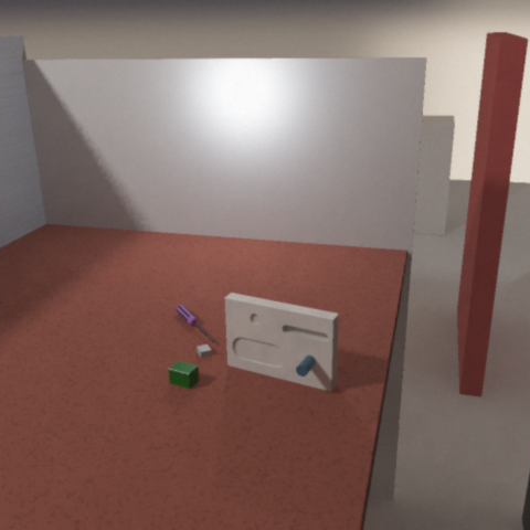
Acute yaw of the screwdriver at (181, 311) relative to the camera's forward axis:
29°
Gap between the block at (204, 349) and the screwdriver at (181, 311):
13 millimeters
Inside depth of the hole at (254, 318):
4 millimeters
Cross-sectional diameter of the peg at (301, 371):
18 millimeters
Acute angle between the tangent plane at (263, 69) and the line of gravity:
0°
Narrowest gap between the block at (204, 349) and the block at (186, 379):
61 millimeters
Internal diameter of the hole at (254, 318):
18 millimeters
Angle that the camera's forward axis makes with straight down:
69°
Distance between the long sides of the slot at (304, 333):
14 millimeters
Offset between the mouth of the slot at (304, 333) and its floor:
12 millimeters
